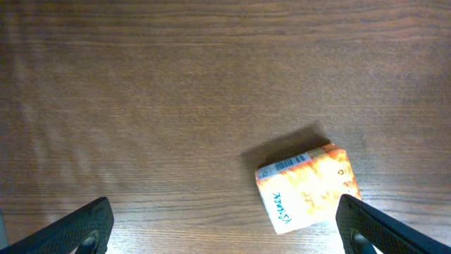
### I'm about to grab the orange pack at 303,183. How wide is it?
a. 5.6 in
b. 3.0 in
b.

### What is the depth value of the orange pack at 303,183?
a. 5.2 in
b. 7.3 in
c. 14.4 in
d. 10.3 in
b.

